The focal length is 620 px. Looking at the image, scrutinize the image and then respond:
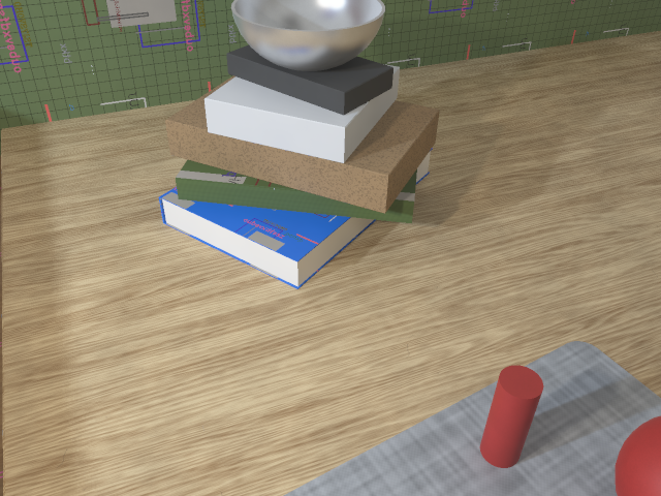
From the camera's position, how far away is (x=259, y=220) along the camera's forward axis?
0.57 metres

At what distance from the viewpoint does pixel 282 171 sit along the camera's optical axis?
56.8cm

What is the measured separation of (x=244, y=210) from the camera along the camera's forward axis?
0.59m

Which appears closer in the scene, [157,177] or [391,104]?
[391,104]

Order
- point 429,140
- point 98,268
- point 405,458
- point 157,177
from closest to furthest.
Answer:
point 405,458 → point 98,268 → point 429,140 → point 157,177

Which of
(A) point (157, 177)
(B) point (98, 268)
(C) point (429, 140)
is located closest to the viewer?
(B) point (98, 268)

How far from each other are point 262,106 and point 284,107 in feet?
0.06

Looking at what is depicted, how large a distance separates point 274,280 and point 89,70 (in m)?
0.42

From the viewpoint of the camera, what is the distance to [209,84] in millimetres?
847

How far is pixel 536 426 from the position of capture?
0.44 metres

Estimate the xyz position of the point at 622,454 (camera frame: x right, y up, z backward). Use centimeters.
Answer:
(17.2, -12.2, -36.8)

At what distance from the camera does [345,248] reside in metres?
0.60

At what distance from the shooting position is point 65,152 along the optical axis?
73.2 cm

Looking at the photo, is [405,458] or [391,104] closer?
[405,458]

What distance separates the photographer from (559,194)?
26.73 inches

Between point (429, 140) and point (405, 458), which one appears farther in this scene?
point (429, 140)

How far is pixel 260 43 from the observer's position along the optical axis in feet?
1.70

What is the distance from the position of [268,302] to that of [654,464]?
30.9cm

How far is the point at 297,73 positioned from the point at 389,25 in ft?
1.34

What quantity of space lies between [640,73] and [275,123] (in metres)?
0.69

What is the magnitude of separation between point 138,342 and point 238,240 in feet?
0.42

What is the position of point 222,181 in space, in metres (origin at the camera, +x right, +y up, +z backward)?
(-0.101, 0.062, -0.583)

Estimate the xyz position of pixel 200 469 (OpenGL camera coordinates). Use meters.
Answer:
(-0.085, -0.145, -0.407)
